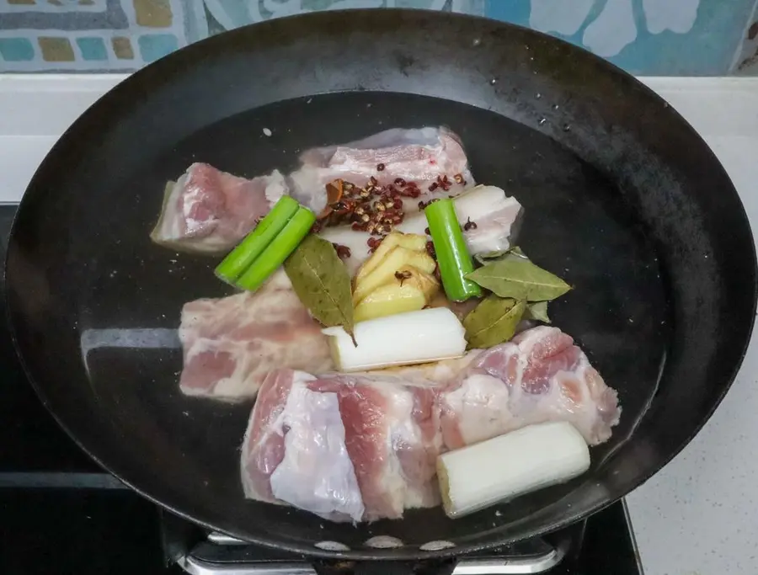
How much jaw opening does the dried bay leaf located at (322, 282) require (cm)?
Around 2.4 centimeters, I'd say.
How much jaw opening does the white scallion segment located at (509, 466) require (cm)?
Around 2.4 centimeters, I'd say.
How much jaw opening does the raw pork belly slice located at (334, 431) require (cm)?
Around 7.7 centimeters, I'd say.
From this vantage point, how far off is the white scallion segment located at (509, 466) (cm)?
The white scallion segment located at (509, 466) sits about 43.0 centimeters away.
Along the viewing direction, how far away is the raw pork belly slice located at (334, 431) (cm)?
It's roughly 43.2 centimeters from the lens.
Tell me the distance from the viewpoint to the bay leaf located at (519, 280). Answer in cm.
That's 48.0 centimeters.
